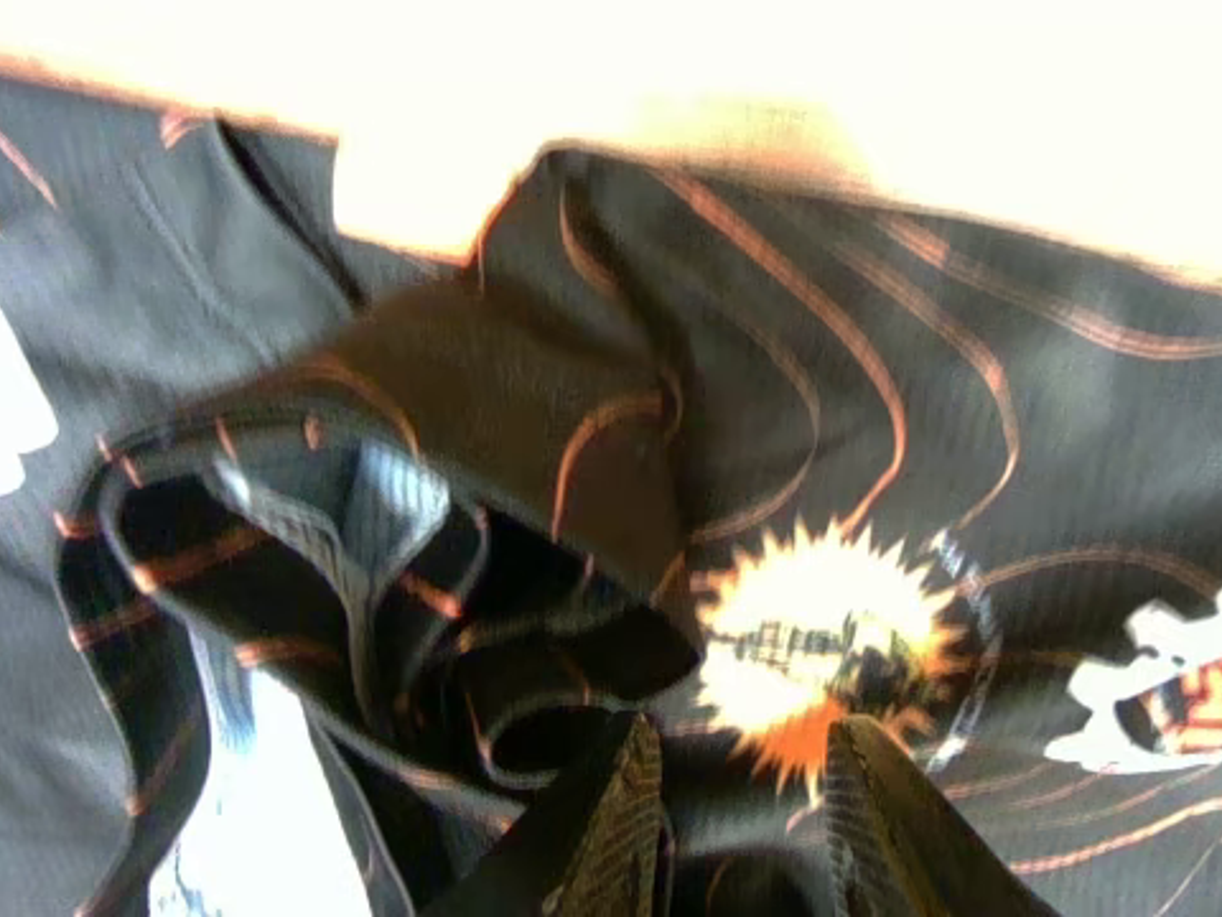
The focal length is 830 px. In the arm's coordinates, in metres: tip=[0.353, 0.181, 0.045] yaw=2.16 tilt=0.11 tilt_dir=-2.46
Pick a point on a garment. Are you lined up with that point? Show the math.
Garment: pixel (787, 462)
Spot straight below the gripper: (740, 638)
Gap right in the image: about 0.006 m
Gap up in the image: about 0.024 m
Image right, in the arm's axes = (cos(yaw), sin(yaw)) = (cos(2.16), sin(2.16)) = (-0.556, 0.831)
Image up, in the arm's axes = (-sin(yaw), cos(yaw)) = (-0.831, -0.556)
Move = gap right * image right + gap up * image up = 0.006 * (-0.556, 0.831) + 0.024 * (-0.831, -0.556) = (-0.023, -0.008) m
Target = tip + move = (0.353, 0.181) + (-0.023, -0.008) = (0.330, 0.173) m
Distance to move = sqrt((-0.023)^2 + (-0.008)^2) = 0.024 m
Lined up (within 0.02 m)? 0.024 >= 0.02, so no
